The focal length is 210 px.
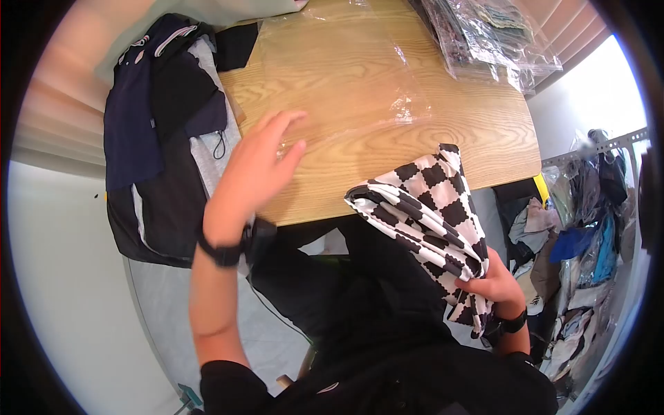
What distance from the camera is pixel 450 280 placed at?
265 millimetres

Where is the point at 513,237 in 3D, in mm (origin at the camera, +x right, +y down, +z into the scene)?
(955, 199, 822)

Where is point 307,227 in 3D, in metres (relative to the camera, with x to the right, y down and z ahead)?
(-0.067, 0.067, 0.519)

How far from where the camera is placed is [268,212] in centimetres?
35.0

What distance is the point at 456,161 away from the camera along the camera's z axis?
29.2 centimetres

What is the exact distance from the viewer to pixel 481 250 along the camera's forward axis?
0.238 m

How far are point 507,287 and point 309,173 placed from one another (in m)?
0.371

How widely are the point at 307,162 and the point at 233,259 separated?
0.668ft

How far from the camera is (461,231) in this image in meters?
0.254

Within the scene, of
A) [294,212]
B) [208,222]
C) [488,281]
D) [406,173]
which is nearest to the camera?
[208,222]

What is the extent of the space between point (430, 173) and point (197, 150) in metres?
0.407

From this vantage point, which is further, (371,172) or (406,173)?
(371,172)

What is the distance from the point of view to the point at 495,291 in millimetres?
216

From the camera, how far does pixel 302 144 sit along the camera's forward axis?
0.261 meters

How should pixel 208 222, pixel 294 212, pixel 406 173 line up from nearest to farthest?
pixel 208 222, pixel 406 173, pixel 294 212

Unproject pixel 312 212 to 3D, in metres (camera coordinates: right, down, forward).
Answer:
(-0.037, 0.021, 0.349)

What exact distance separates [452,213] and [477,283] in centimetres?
11.0

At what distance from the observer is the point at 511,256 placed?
0.861 m

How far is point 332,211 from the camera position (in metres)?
0.347

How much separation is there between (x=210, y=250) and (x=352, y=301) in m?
0.351

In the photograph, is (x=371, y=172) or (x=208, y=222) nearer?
(x=208, y=222)

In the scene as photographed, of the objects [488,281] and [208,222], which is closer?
[208,222]

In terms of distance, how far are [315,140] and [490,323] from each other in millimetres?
447
